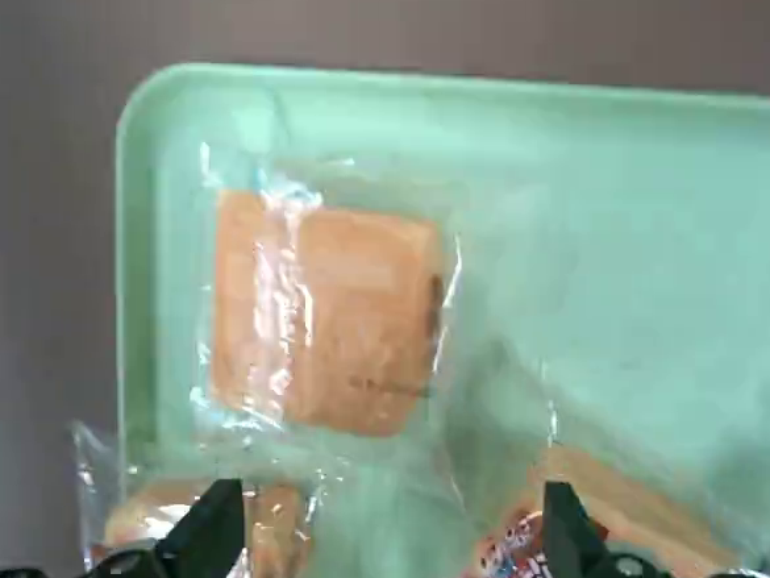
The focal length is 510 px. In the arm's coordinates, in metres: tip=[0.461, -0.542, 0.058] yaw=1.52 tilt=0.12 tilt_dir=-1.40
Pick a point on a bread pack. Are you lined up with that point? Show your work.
Bread pack: pixel (329, 292)
Where the gripper would land: (422, 424)
Gap right in the picture ≈ -0.030 m
Gap up in the picture ≈ 0.057 m
Picture right, in the arm's axes = (cos(yaw), sin(yaw)) = (cos(1.52), sin(1.52)) = (0.051, 0.999)
Picture up, in the arm's axes = (-sin(yaw), cos(yaw)) = (-0.999, 0.051)
Move = gap right × picture right + gap up × picture up = -0.030 × (0.051, 0.999) + 0.057 × (-0.999, 0.051) = (-0.058, -0.027) m
Goal = tip + move = (0.461, -0.542) + (-0.058, -0.027) = (0.403, -0.569) m
Length of the move = √((-0.058)² + (-0.027)²) = 0.064 m
Lined up (within 0.02 m)? 0.064 ≥ 0.02, so no
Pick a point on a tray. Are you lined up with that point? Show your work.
Tray: pixel (665, 262)
Where the gripper would land: (422, 424)
Gap right in the picture ≈ 0.092 m
Gap up in the picture ≈ 0.067 m
Picture right, in the arm's axes = (cos(yaw), sin(yaw)) = (cos(1.52), sin(1.52)) = (0.051, 0.999)
Picture up, in the arm's axes = (-sin(yaw), cos(yaw)) = (-0.999, 0.051)
Move = gap right × picture right + gap up × picture up = 0.092 × (0.051, 0.999) + 0.067 × (-0.999, 0.051) = (-0.062, 0.095) m
Goal = tip + move = (0.461, -0.542) + (-0.062, 0.095) = (0.399, -0.447) m
Length of the move = √((-0.062)² + 0.095²) = 0.113 m
Lined up (within 0.02 m)? 0.113 ≥ 0.02, so no
